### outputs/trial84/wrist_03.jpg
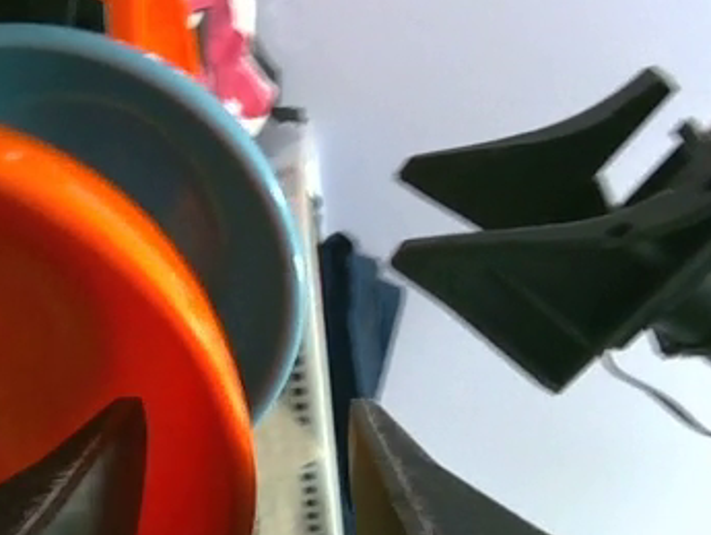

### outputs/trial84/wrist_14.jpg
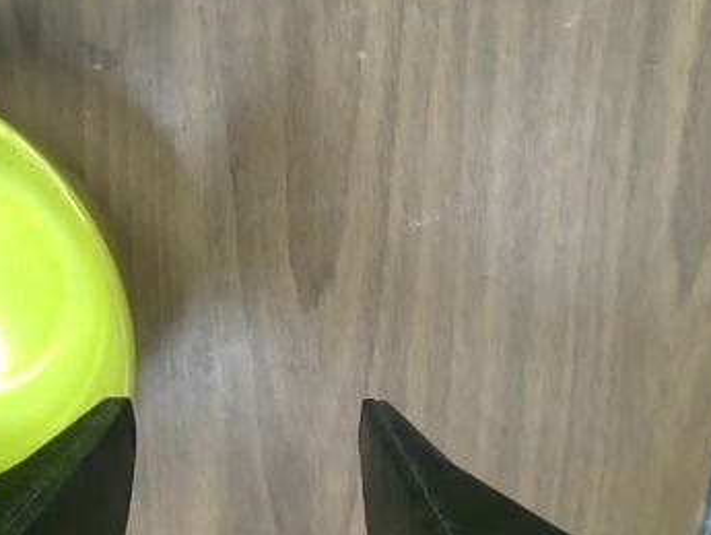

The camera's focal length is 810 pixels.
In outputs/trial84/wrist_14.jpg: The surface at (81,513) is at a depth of 104 mm.
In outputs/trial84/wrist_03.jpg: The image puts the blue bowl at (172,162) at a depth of 174 mm.
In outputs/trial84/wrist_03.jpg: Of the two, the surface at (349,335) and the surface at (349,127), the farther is the surface at (349,127).
